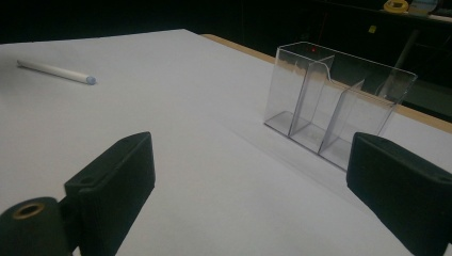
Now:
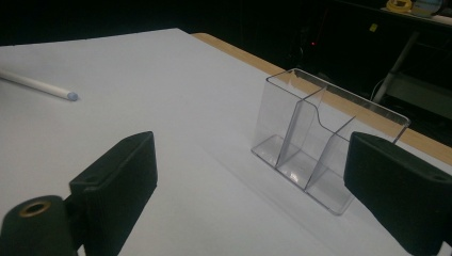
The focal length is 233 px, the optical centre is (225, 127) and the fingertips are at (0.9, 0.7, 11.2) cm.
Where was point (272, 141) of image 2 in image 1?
[283, 116]
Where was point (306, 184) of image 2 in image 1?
[319, 149]
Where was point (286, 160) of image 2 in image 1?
[298, 130]
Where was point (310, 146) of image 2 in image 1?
[319, 120]
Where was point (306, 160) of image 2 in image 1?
[317, 131]
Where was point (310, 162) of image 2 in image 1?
[321, 132]
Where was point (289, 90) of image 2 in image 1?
[300, 55]
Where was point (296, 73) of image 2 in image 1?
[304, 45]
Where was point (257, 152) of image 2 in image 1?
[269, 124]
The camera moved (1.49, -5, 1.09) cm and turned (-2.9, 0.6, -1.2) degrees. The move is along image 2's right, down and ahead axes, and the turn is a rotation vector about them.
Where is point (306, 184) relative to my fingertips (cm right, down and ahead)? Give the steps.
Same point in image 1: (319, 149)
Lens distortion: small
Without the rotation = (319, 149) rotated by (2.9, -0.6, 1.2) degrees = (315, 139)
Disparity in y = 139 − 184 = -45 px
Pixels from centre = 139 − 127 = 12 px
Depth = (focal length × move down − pixels from centre × move ahead) / disparity = (233 × (-5) − 12 × 1.09) / (-45) = (-1165 − 13.08) / (-45) = -1178.08 / (-45) = 26.2 cm
Right of the camera = (x − centre x) × depth / focal length = (306 − 225) × 26.2 / 233 = 9.1 cm
Down from the camera = (y − centre y) × depth / focal length = (184 − 127) × 26.2 / 233 = 6.4 cm
Offset = (right, down, depth) − fingertips = (9.1, 6.4, 26.2) − (0.9, 0.7, 11.2) = (8.2, 5.7, 15.0) cm
Between the fingers? no
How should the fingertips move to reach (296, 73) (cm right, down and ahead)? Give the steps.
Same point in image 1: (304, 45)
Lens distortion: small
Without the rotation = (304, 45) rotated by (2.9, -0.6, 1.2) degrees = (305, 34)
Disparity in y = 34 − 73 = -39 px
Pixels from centre = 34 − 127 = -93 px
Depth = (focal length × move down − pixels from centre × move ahead) / disparity = (233 × (-5) − (-93) × 1.09) / (-39) = (-1165 − (-101.37)) / (-39) = -1063.63 / (-39) = 27.3 cm
Right of the camera = (x − centre x) × depth / focal length = (296 − 225) × 27.3 / 233 = 8.3 cm
Down from the camera = (y − centre y) × depth / focal length = (73 − 127) × 27.3 / 233 = -6.3 cm
Offset = (right, down, depth) − fingertips = (8.3, -6.3, 27.3) − (0.9, 0.7, 11.2) = (7.4, -7.0, 16.1) cm
Between the fingers? no
